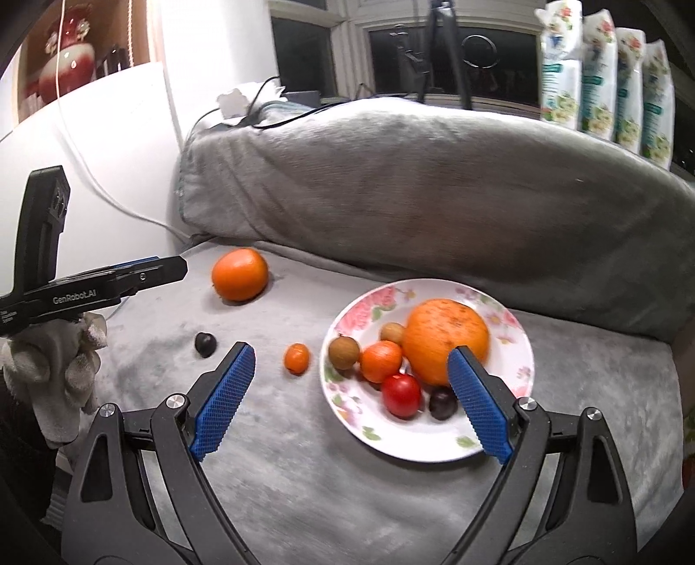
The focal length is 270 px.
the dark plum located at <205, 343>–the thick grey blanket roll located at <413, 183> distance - 27 cm
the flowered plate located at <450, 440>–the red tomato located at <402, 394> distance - 5 cm
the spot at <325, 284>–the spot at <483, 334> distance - 20 cm
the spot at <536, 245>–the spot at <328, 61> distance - 100 cm
